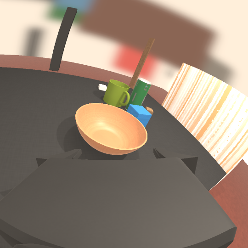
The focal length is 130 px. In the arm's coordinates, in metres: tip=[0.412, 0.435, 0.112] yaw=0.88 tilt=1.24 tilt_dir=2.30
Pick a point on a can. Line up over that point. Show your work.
Can: pixel (139, 92)
Going straight down, the gripper lands at: (96, 191)
Error right in the picture ≈ 0.073 m
Error up in the picture ≈ 0.332 m
Picture right, in the arm's axes = (cos(yaw), sin(yaw)) = (cos(0.88), sin(0.88)) = (0.637, 0.771)
Picture up, in the arm's axes = (-sin(yaw), cos(yaw)) = (-0.771, 0.637)
Move = error right × picture right + error up × picture up = 0.073 × (0.637, 0.771) + 0.332 × (-0.771, 0.637) = (-0.209, 0.268) m
Goal = tip + move = (0.412, 0.435) + (-0.209, 0.268) = (0.203, 0.703) m
Distance to move = √((-0.209)² + 0.268²) = 0.340 m
Lined up before moving (within 0.02 m)? 0.340 ≥ 0.02, so no
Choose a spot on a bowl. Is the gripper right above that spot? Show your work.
Bowl: pixel (110, 129)
Going straight down, the gripper lands at: (96, 191)
Error right in the picture ≈ 0.008 m
Error up in the picture ≈ 0.179 m
Picture right, in the arm's axes = (cos(yaw), sin(yaw)) = (cos(0.88), sin(0.88)) = (0.637, 0.771)
Picture up, in the arm's axes = (-sin(yaw), cos(yaw)) = (-0.771, 0.637)
Move = error right × picture right + error up × picture up = 0.008 × (0.637, 0.771) + 0.179 × (-0.771, 0.637) = (-0.133, 0.120) m
Goal = tip + move = (0.412, 0.435) + (-0.133, 0.120) = (0.279, 0.555) m
Distance to move = √((-0.133)² + 0.120²) = 0.179 m
Lined up (within 0.02 m)? 0.179 ≥ 0.02, so no
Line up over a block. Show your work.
Block: pixel (149, 110)
Going straight down, the gripper lands at: (96, 191)
Error right in the picture ≈ 0.148 m
Error up in the picture ≈ 0.357 m
Picture right, in the arm's axes = (cos(yaw), sin(yaw)) = (cos(0.88), sin(0.88)) = (0.637, 0.771)
Picture up, in the arm's axes = (-sin(yaw), cos(yaw)) = (-0.771, 0.637)
Move = error right × picture right + error up × picture up = 0.148 × (0.637, 0.771) + 0.357 × (-0.771, 0.637) = (-0.181, 0.342) m
Goal = tip + move = (0.412, 0.435) + (-0.181, 0.342) = (0.231, 0.777) m
Distance to move = √((-0.181)² + 0.342²) = 0.387 m
Lined up before moving (within 0.02 m)? 0.387 ≥ 0.02, so no
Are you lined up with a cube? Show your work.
Cube: pixel (139, 113)
Going straight down, the gripper lands at: (96, 191)
Error right in the picture ≈ 0.076 m
Error up in the picture ≈ 0.227 m
Picture right, in the arm's axes = (cos(yaw), sin(yaw)) = (cos(0.88), sin(0.88)) = (0.637, 0.771)
Picture up, in the arm's axes = (-sin(yaw), cos(yaw)) = (-0.771, 0.637)
Move = error right × picture right + error up × picture up = 0.076 × (0.637, 0.771) + 0.227 × (-0.771, 0.637) = (-0.127, 0.203) m
Goal = tip + move = (0.412, 0.435) + (-0.127, 0.203) = (0.285, 0.638) m
Distance to move = √((-0.127)² + 0.203²) = 0.239 m
Lined up (within 0.02 m)? 0.239 ≥ 0.02, so no
